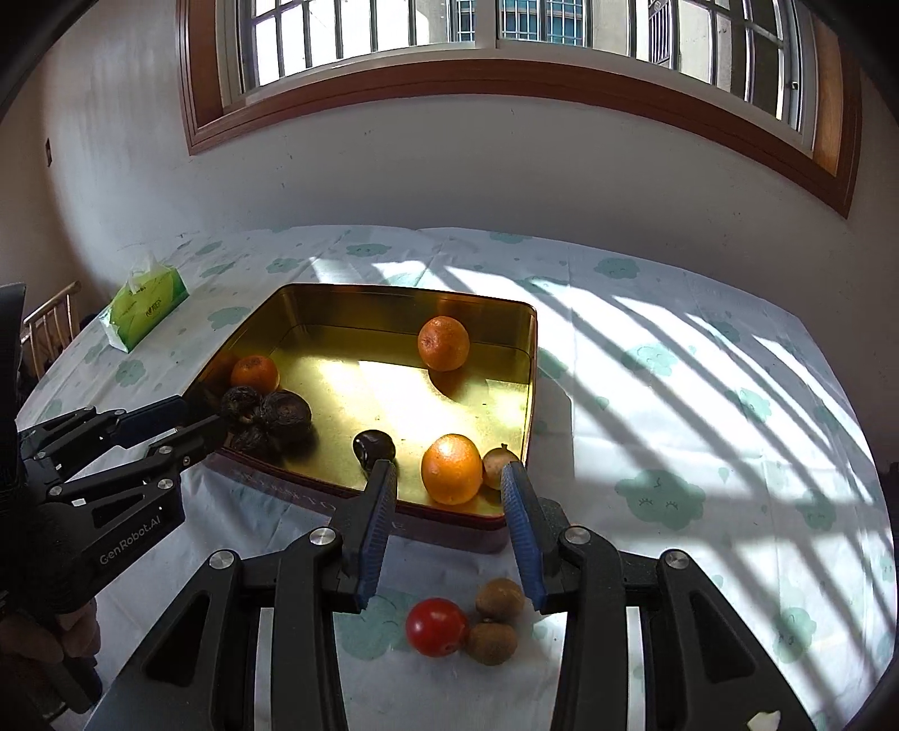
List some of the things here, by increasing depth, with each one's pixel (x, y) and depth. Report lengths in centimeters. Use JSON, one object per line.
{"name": "brown round fruit", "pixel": [489, 643], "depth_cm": 12.6}
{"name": "red tomato", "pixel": [435, 627], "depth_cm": 12.7}
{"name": "brown round fruit", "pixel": [500, 599], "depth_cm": 14.2}
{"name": "orange fruit", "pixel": [452, 467], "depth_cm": 18.4}
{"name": "brown round fruit", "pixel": [494, 461], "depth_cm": 19.2}
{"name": "dark purple wrinkled fruit", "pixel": [253, 441], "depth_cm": 20.3}
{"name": "black shiny fruit", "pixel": [369, 446], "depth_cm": 20.5}
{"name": "dark purple wrinkled fruit", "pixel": [239, 406], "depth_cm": 21.4}
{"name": "dark purple wrinkled fruit", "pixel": [285, 415], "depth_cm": 21.7}
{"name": "orange fruit", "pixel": [259, 373], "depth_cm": 24.3}
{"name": "orange fruit", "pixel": [443, 342], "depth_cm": 25.8}
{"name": "gold metal tray", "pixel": [350, 351], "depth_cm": 29.7}

